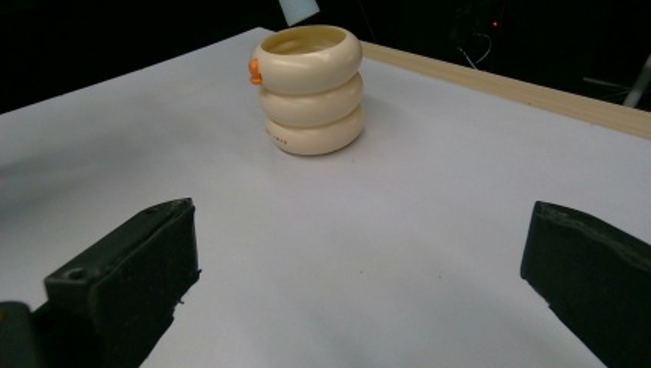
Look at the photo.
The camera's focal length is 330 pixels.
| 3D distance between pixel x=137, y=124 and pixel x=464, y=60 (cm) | 148.7 |
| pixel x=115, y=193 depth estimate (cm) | 32.4 |
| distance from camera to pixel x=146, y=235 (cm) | 6.8 |
